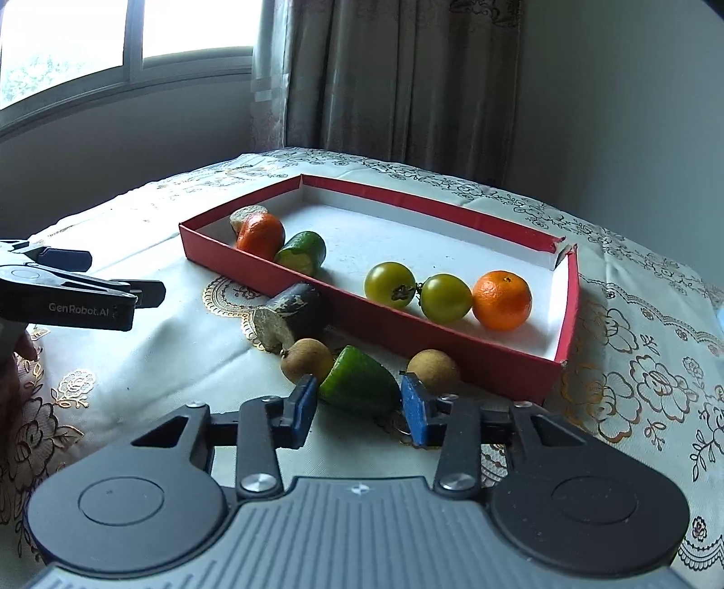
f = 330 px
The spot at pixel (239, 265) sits 23.9 cm from the camera.
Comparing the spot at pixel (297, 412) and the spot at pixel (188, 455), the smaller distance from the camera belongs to the spot at pixel (188, 455).
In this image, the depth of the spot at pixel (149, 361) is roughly 18.0 cm.
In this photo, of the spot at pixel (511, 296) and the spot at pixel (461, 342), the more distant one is the spot at pixel (511, 296).
